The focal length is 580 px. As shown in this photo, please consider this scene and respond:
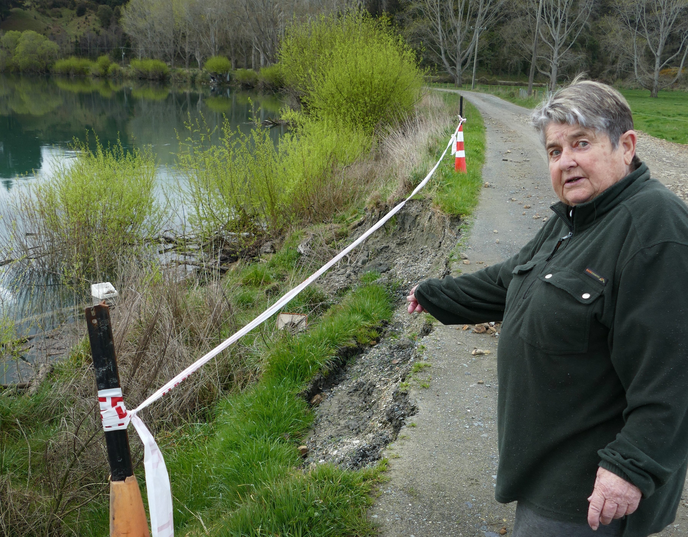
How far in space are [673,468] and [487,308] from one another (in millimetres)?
1122

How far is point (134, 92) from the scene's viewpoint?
199ft

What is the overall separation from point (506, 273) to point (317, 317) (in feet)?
17.0

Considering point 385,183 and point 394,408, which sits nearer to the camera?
point 394,408

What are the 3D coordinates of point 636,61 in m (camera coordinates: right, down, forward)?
(25.41, -17.96, 50.03)

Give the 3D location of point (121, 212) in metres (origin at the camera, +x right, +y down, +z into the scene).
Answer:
(-4.92, -1.24, 12.74)

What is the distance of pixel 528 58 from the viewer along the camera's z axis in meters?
63.7

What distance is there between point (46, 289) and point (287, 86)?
22299mm

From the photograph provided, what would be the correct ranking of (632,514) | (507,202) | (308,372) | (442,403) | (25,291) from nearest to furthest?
(632,514), (442,403), (308,372), (507,202), (25,291)

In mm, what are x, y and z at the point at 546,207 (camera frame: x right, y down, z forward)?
(3255, -988, 9258)

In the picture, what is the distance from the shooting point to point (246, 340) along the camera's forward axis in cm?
692

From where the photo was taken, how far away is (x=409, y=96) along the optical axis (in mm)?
18781

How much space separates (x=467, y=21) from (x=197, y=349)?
58.4m

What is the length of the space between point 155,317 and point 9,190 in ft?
46.4

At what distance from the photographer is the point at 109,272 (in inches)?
502

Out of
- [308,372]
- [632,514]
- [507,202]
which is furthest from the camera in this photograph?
[507,202]

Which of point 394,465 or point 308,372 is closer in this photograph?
point 394,465

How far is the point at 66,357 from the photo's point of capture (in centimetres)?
712

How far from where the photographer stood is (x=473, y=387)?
437 cm

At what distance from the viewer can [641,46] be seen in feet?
171

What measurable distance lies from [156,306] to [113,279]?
267 inches

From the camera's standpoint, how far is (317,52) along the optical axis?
22.8 m

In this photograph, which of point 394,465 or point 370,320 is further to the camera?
point 370,320
